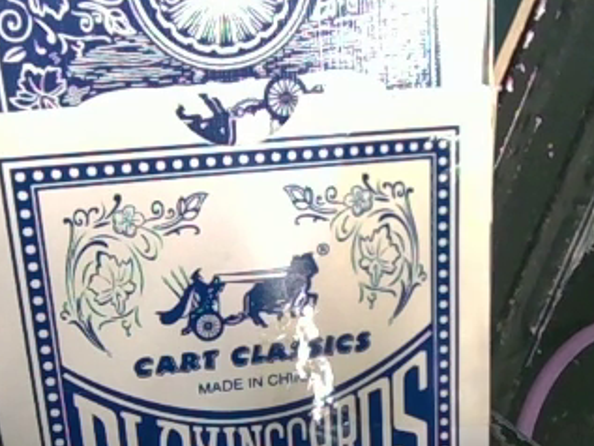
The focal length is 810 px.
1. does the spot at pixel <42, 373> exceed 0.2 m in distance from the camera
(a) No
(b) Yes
(a) No
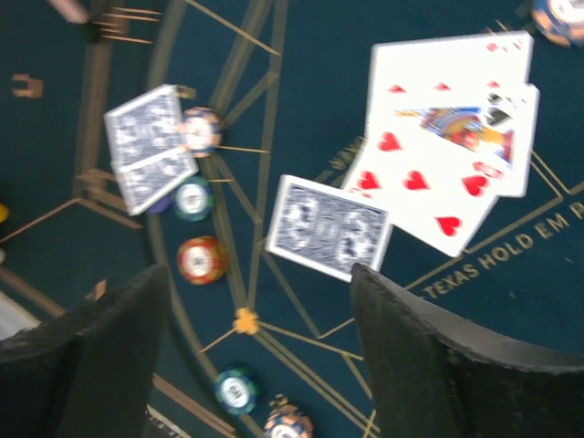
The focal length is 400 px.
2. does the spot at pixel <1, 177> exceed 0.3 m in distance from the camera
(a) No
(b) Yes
(b) Yes
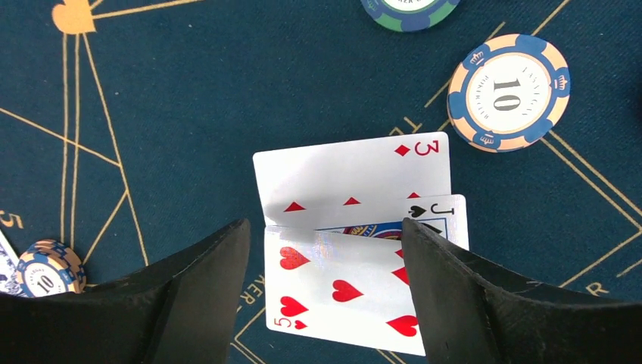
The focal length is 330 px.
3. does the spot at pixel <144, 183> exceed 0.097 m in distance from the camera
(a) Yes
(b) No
(a) Yes
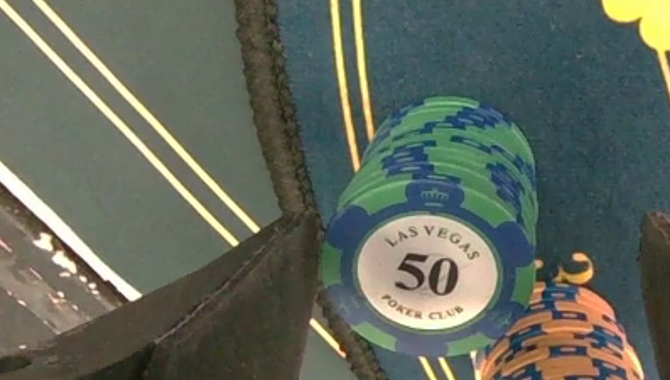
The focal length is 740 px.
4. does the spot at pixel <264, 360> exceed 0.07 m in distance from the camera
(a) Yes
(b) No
(a) Yes
